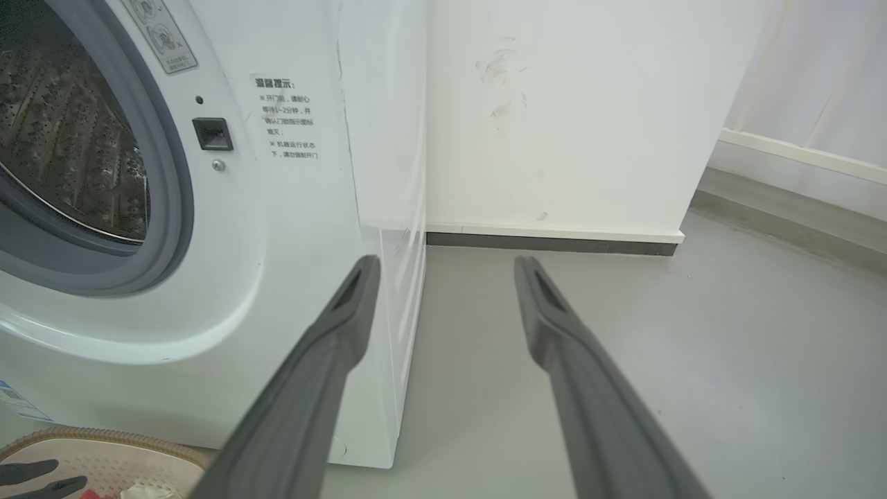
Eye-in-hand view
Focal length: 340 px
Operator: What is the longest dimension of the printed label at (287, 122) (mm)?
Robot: 52 mm
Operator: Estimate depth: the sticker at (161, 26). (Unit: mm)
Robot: 197 mm
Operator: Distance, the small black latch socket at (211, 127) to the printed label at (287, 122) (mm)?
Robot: 70 mm
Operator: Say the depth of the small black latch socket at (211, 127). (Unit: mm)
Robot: 231 mm
